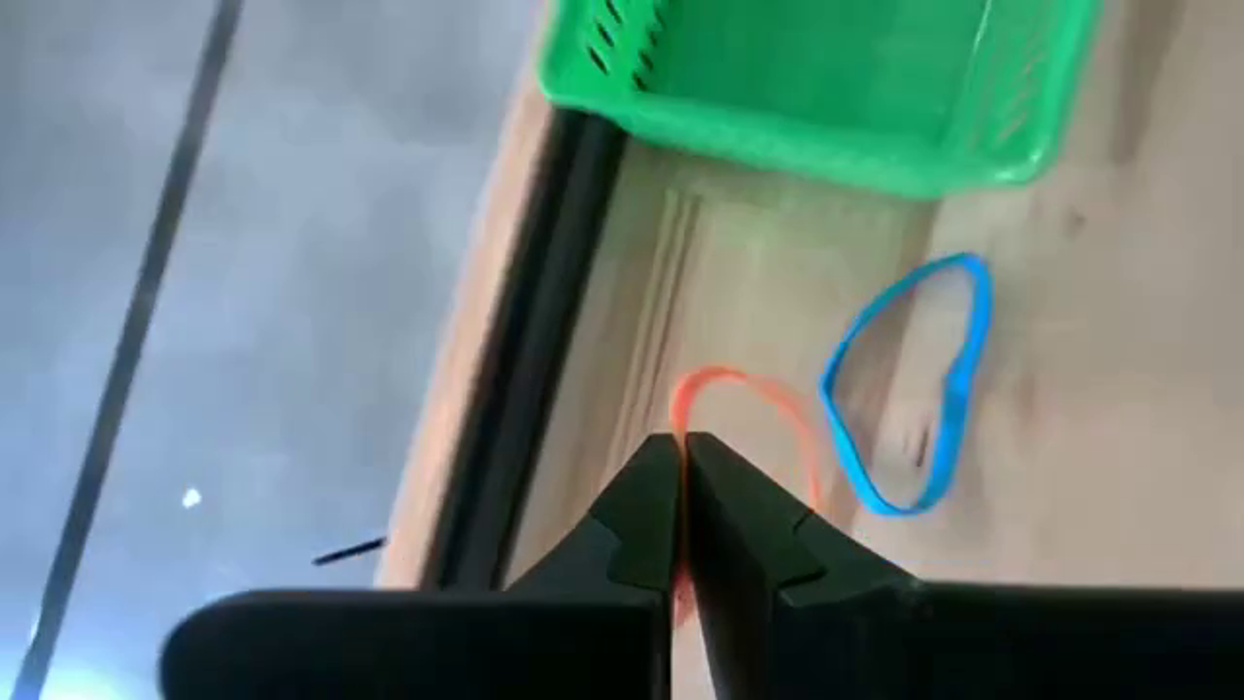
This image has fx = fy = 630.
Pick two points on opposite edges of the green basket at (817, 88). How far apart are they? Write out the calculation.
Real span ≈ 11.0 cm
Edges: (545, 99), (1071, 99)
Span in pixels = 1071 - 545 = 526 px
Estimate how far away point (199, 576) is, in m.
1.263
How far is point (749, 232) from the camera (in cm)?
19.2
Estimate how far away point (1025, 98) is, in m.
0.130
